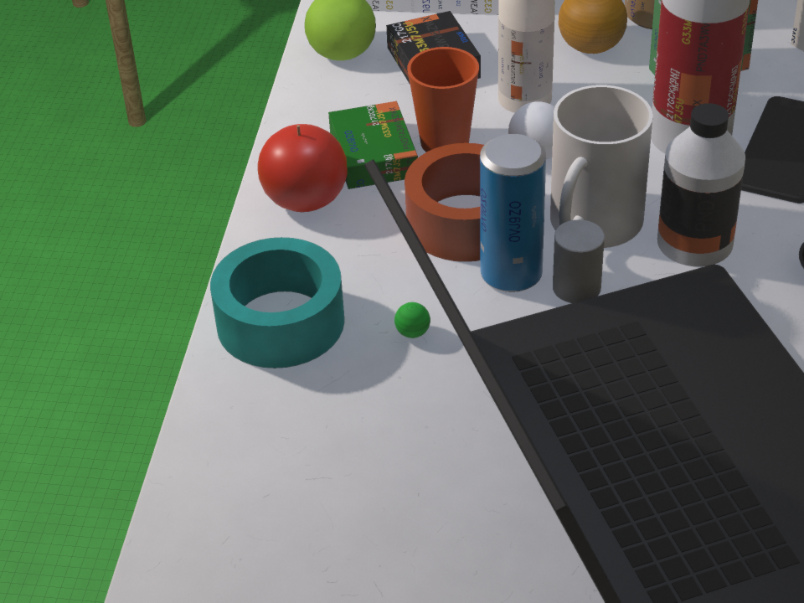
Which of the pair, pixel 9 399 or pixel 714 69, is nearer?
pixel 714 69

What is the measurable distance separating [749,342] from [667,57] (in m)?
0.29

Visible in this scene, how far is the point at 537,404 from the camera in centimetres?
126.0

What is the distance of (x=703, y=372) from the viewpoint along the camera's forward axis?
4.197 ft

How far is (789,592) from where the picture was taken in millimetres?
1122

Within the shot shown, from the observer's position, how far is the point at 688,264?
1.39 meters

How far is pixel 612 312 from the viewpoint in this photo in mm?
1332

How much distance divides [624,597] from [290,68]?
0.72m

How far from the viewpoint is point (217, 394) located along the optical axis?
1298 mm

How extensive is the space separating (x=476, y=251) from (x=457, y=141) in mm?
148

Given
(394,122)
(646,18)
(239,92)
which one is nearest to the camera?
(394,122)

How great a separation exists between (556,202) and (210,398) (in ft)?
1.15

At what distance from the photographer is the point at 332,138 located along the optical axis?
1434mm

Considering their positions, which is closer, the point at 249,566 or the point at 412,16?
the point at 249,566

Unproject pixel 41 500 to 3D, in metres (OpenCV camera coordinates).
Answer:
(-0.450, 0.248, 2.019)

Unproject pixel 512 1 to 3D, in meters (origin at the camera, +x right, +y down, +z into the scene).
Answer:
(0.101, -0.275, 1.479)

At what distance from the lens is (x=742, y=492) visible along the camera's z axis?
1187mm
